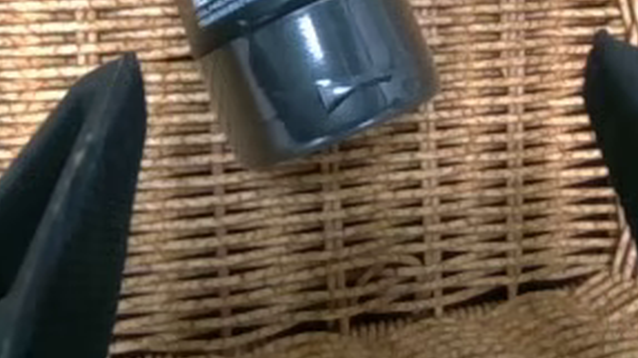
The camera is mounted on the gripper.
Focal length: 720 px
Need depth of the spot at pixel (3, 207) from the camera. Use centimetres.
Somewhere near 8.7 cm.
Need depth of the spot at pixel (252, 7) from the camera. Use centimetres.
Somewhere near 13.4 cm.
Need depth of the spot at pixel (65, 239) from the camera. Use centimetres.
Somewhere near 8.6 cm.
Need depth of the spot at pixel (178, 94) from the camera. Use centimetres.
Somewhere near 17.4 cm.
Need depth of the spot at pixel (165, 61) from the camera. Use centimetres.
Somewhere near 17.2 cm.
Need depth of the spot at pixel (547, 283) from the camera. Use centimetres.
Somewhere near 21.4 cm.
